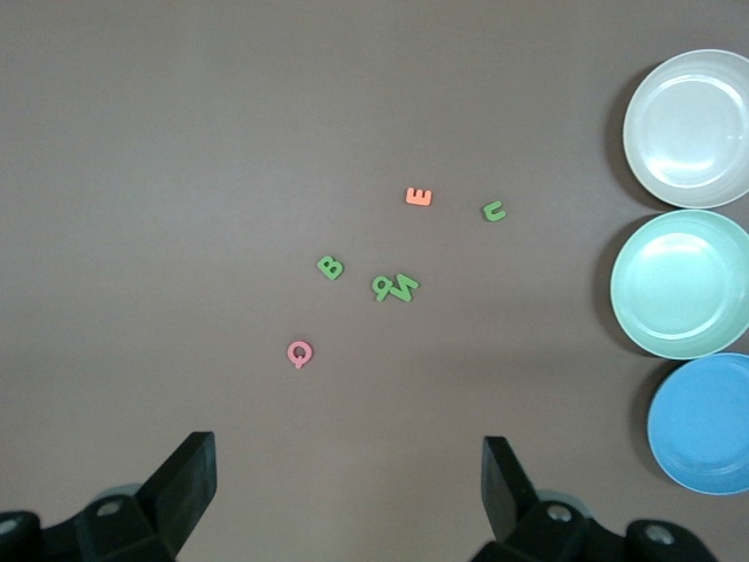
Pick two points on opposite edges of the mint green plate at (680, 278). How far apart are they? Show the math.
Actual span: about 19.5 cm
Edges: (679, 211), (679, 358)
Span in pixels = 358 - 211 = 147 px
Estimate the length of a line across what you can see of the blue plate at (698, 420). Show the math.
Actual span: about 18.0 cm
Edges: (698, 360), (698, 491)
Span in pixels = 491 - 360 = 131 px
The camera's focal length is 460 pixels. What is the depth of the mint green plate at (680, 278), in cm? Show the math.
Distance = focal length * actual span / span in pixels = 460 * 19.5 / 147 = 61.0 cm
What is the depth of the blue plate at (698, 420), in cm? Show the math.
Distance = focal length * actual span / span in pixels = 460 * 18.0 / 131 = 63.2 cm
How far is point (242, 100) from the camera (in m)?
0.610
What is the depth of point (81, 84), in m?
0.614
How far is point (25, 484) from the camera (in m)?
0.667
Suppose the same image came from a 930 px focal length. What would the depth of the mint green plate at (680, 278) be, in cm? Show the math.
Distance = focal length * actual span / span in pixels = 930 * 19.5 / 147 = 123.4 cm
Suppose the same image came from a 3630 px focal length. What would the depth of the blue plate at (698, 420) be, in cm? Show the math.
Distance = focal length * actual span / span in pixels = 3630 * 18.0 / 131 = 498.8 cm
